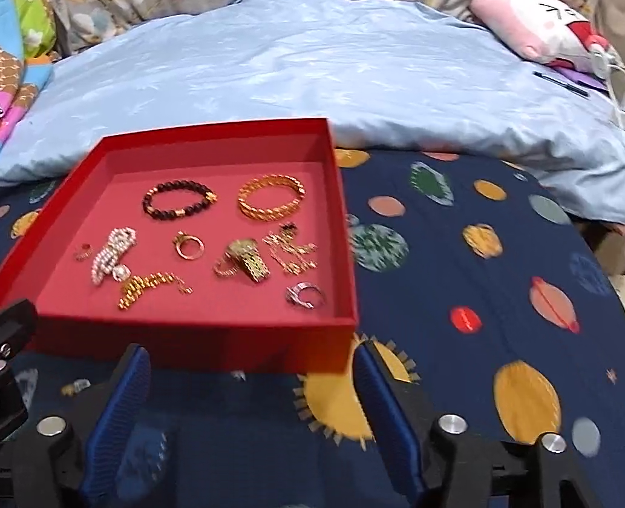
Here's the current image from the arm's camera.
Along the camera's viewing axis, the point at (256, 114) is 38.6 centimeters out.
Depth comparison of the point at (86, 293) and the point at (353, 396): the farther is the point at (86, 293).
The camera is separated from the point at (551, 349) by 21.4 centimeters.
From the lens, the point at (397, 32) is about 76.9 centimeters away.
Measured in 3D, the distance from the point at (256, 114) to the point at (86, 293) is 25.6 centimeters.
The depth at the point at (377, 408) is 9.2 centimeters.
The point at (377, 408) and the point at (138, 266) sit about 23.5 centimeters from each other.
